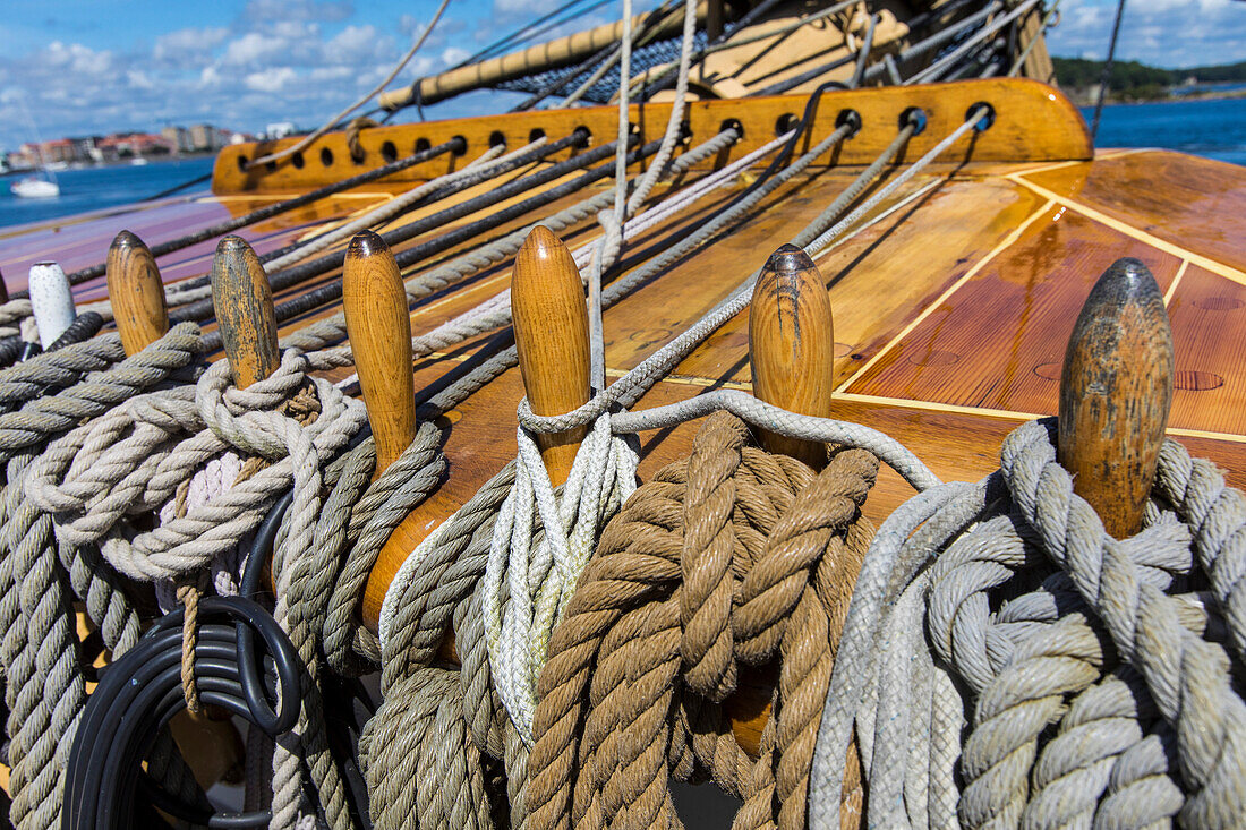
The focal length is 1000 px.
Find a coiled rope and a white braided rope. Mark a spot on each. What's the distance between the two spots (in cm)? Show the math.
Coiled rope: pixel (699, 634), depth ≈ 54.4 cm
White braided rope: pixel (545, 557), depth ≈ 62.2 cm
Offset in the image plane ≈ 9.5 cm
Depth offset = 62.2 - 54.4 = 7.8 cm
Distance = √(offset in the image plane² + depth offset²) = √(9.5² + 7.8²) = 12.3 cm
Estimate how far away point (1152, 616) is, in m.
0.446
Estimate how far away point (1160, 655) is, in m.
0.439
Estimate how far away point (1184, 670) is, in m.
0.434
